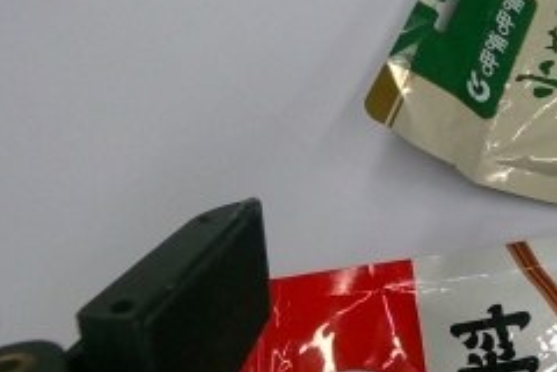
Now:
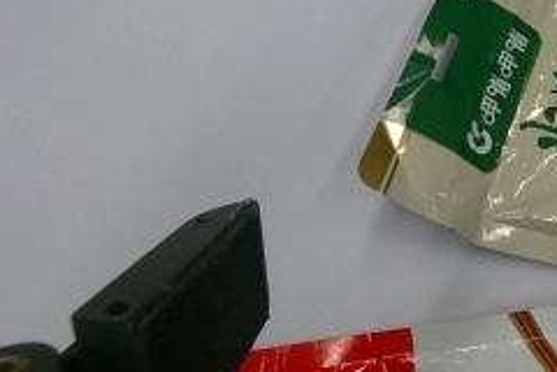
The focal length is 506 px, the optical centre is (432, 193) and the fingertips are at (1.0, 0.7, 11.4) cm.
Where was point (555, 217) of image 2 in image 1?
[550, 157]
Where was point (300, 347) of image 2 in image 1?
[303, 278]
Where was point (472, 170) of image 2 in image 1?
[472, 115]
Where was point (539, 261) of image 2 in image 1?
[535, 199]
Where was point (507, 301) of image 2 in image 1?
[505, 232]
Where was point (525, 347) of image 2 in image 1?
[522, 275]
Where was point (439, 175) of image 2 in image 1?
[441, 116]
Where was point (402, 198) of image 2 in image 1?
[406, 134]
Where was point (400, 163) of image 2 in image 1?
[404, 102]
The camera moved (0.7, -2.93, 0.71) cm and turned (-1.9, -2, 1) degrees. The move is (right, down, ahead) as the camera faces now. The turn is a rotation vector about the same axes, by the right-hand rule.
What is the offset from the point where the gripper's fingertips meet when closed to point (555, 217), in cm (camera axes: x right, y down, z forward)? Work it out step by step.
In image 1: (550, 157)
Lens distortion: small
Without the rotation = (550, 157) rotated by (1.9, 2, -1) degrees = (568, 137)
Disparity in y = 137 - 217 = -80 px
Pixels from centre = 137 - 193 = -56 px
Depth = (focal length · move down - pixels from centre · move ahead) / disparity = (506 · (-2.93) - (-56) · 0.71) / (-80) = (-1482.58 - (-39.76)) / (-80) = -1442.82 / (-80) = 18.0 cm
Right of the camera = (x - centre x) · depth / focal length = (555 - 432) · 18.0 / 506 = 4.4 cm
Down from the camera = (y - centre y) · depth / focal length = (217 - 193) · 18.0 / 506 = 0.9 cm
From the fingertips = (right, down, depth) - fingertips = (4.4, 0.9, 18.0) - (1.0, 0.7, 11.4) = (3.4, 0.2, 6.6) cm
Between the fingers? no
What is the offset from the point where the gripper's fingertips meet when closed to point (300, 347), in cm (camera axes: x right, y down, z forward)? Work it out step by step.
In image 1: (303, 278)
Lens distortion: small
Without the rotation = (303, 278) rotated by (1.9, 2, -1) degrees = (324, 262)
Disparity in y = 262 - 347 = -85 px
Pixels from centre = 262 - 193 = 69 px
Depth = (focal length · move down - pixels from centre · move ahead) / disparity = (506 · (-2.93) - 69 · 0.71) / (-85) = (-1482.58 - 48.99) / (-85) = -1531.57 / (-85) = 18.0 cm
Right of the camera = (x - centre x) · depth / focal length = (300 - 432) · 18.0 / 506 = -4.7 cm
Down from the camera = (y - centre y) · depth / focal length = (347 - 193) · 18.0 / 506 = 5.5 cm
From the fingertips = (right, down, depth) - fingertips = (-4.7, 5.5, 18.0) - (1.0, 0.7, 11.4) = (-5.7, 4.8, 6.6) cm
Between the fingers? no
